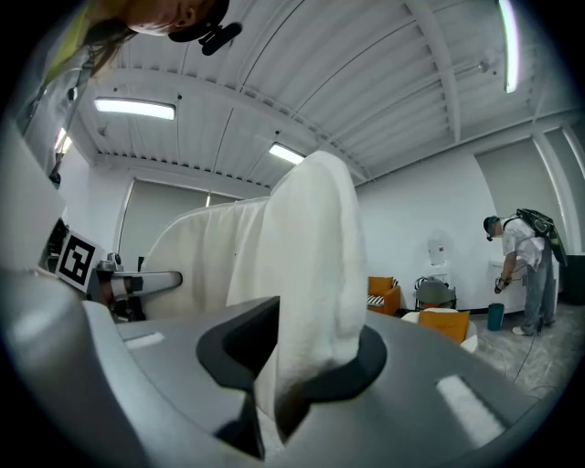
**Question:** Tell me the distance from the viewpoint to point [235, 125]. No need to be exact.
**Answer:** approx. 161 cm

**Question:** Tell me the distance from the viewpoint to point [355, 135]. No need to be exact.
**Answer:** approx. 183 cm

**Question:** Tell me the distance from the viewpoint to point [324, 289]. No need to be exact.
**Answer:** approx. 8 cm

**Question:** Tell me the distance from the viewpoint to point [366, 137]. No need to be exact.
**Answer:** approx. 184 cm

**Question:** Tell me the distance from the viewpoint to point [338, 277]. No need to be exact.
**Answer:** approx. 8 cm

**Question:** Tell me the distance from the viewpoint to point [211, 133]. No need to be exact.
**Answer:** approx. 168 cm

